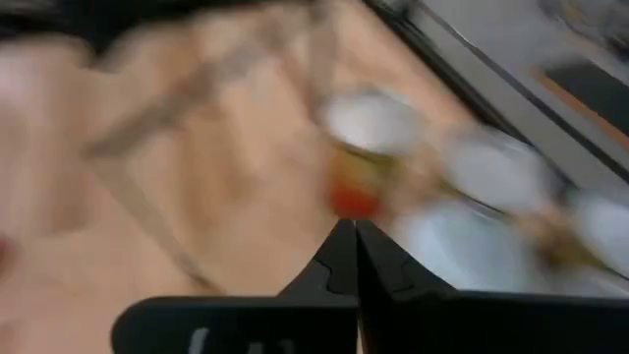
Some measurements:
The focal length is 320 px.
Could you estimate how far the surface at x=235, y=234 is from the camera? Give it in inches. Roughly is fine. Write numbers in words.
twelve inches
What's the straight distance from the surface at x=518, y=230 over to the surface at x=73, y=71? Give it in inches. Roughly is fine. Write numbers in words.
twenty-five inches
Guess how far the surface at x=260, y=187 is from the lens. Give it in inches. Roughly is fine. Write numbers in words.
thirteen inches
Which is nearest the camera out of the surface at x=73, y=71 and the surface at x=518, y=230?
the surface at x=518, y=230
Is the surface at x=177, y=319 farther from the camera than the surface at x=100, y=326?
no
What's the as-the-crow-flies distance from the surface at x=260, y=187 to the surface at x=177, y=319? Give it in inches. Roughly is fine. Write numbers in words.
twelve inches
